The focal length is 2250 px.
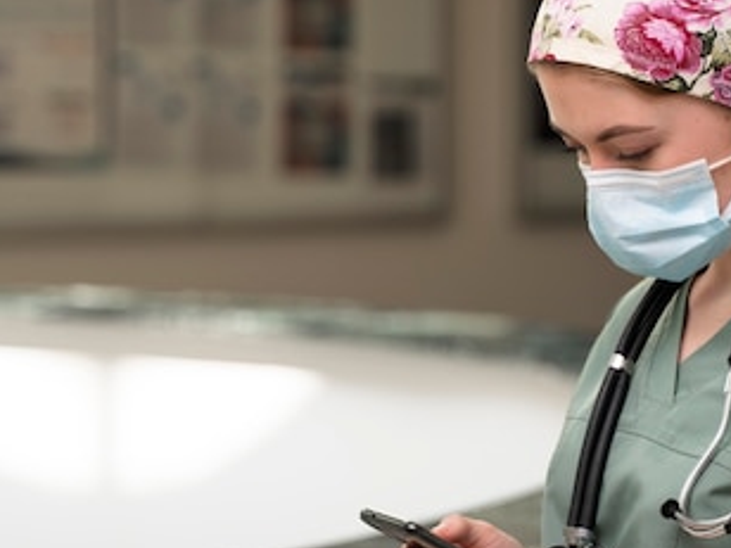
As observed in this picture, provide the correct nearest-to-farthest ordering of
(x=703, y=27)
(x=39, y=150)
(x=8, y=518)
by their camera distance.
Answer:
(x=703, y=27) < (x=8, y=518) < (x=39, y=150)

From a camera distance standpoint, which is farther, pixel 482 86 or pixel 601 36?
pixel 482 86

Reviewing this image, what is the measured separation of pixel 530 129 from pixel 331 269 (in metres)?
1.16

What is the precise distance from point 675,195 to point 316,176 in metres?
7.90

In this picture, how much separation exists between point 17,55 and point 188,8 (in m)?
0.78

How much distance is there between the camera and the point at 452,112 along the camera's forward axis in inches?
398

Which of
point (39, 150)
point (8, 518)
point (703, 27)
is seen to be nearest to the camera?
point (703, 27)

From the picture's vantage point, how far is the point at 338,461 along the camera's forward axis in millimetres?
5463

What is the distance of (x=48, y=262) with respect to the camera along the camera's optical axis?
30.7 ft

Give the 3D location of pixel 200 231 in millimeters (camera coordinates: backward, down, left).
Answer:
(-9635, -182, 702)

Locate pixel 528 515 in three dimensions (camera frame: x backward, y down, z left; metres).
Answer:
(-3.31, 0.36, -0.24)

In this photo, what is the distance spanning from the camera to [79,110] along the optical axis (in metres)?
9.39

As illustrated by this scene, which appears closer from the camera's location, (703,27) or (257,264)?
(703,27)

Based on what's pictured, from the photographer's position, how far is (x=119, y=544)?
5.67 m

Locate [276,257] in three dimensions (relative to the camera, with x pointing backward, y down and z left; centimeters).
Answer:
(-981, -7, 39)

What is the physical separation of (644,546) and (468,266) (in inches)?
320

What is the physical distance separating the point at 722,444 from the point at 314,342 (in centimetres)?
373

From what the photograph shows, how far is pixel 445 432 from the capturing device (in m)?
5.37

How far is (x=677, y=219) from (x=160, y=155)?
25.1 ft

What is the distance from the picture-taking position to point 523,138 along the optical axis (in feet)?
33.6

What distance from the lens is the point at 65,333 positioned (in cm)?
602

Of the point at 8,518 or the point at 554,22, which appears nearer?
the point at 554,22

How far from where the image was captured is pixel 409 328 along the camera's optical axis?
18.8 feet
